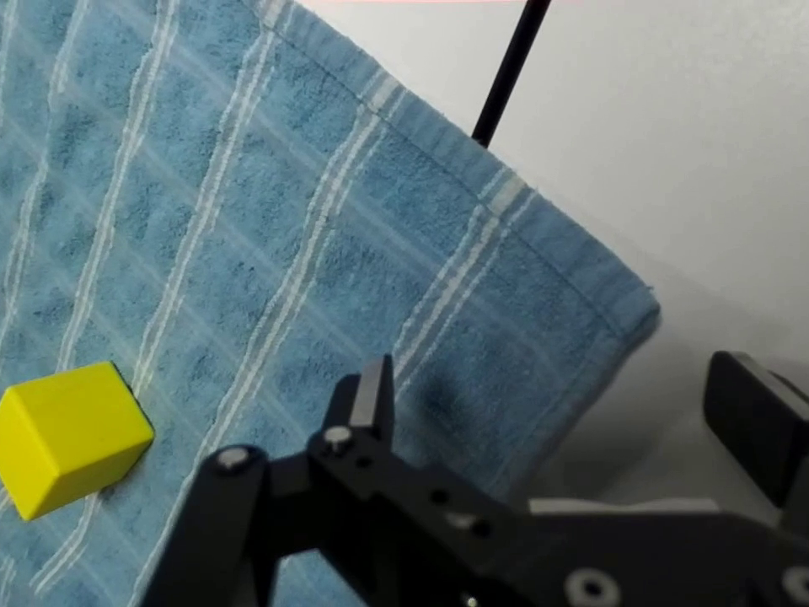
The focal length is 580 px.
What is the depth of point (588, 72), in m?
0.163
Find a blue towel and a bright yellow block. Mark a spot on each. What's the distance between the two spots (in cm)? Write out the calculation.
Blue towel: at (219, 220), depth ≈ 24.9 cm
Bright yellow block: at (66, 439), depth ≈ 26.4 cm
Gap in the image plane ≈ 12.4 cm
Depth gap = 26.4 - 24.9 = 1.5 cm
Straight-line distance = √(gap in the image plane² + depth gap²) = √(12.4² + 1.5²) = 12.5 cm
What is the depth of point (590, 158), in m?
0.166
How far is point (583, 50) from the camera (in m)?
0.163
